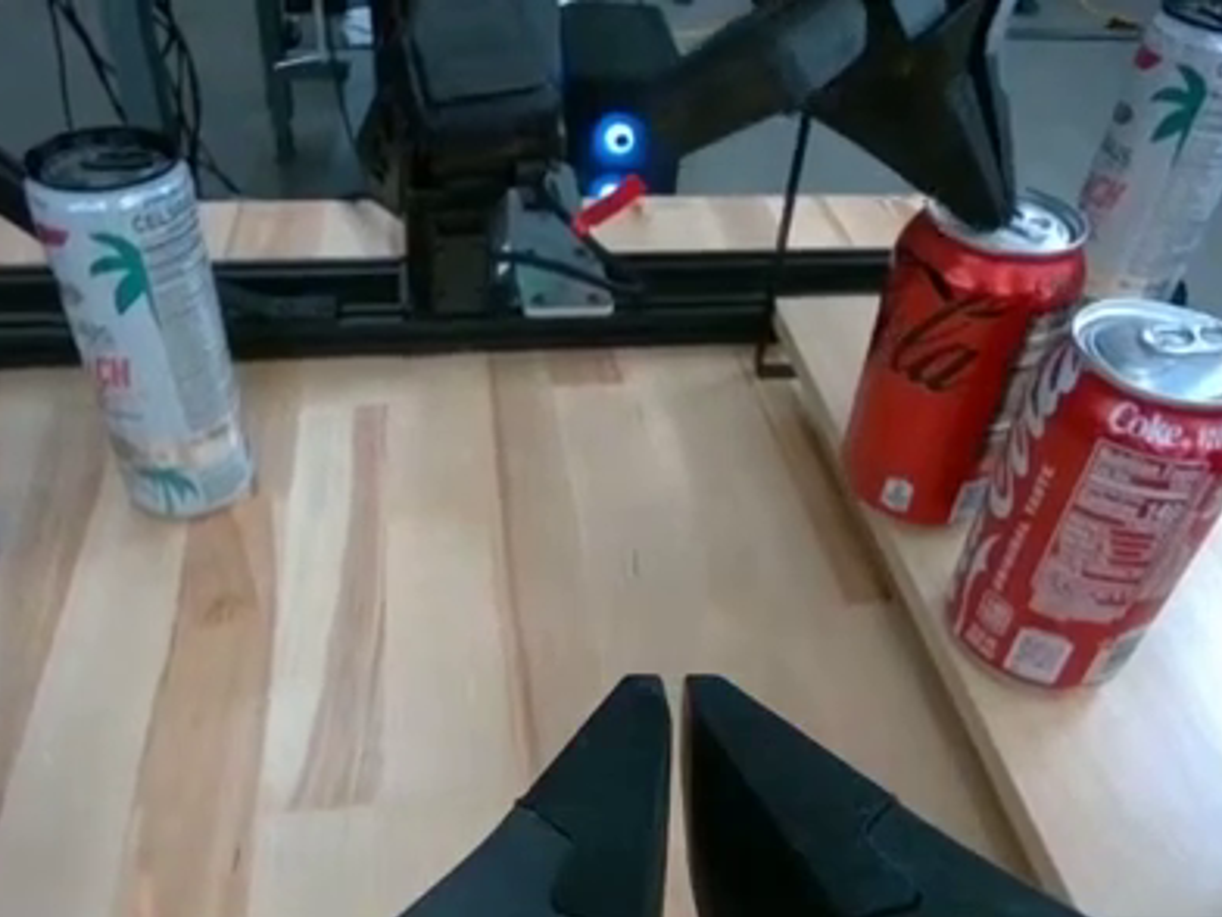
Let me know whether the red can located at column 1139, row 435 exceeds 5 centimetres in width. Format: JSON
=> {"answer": true}
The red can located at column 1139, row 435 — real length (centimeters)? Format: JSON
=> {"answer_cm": 12.7}
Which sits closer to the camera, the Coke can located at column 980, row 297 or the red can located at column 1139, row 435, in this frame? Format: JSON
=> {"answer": "red can"}
